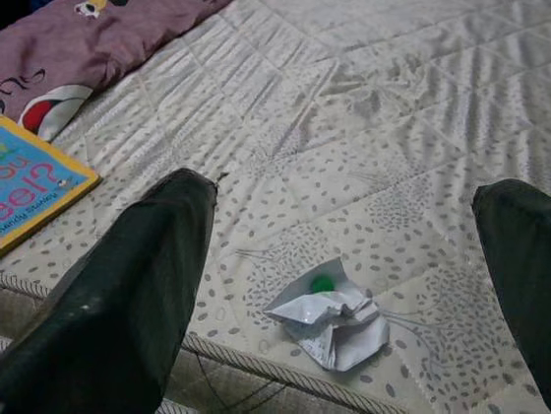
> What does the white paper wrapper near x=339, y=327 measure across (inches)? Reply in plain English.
I'd say 3 inches.
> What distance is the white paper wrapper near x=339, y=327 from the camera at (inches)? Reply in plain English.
Maybe 11 inches.
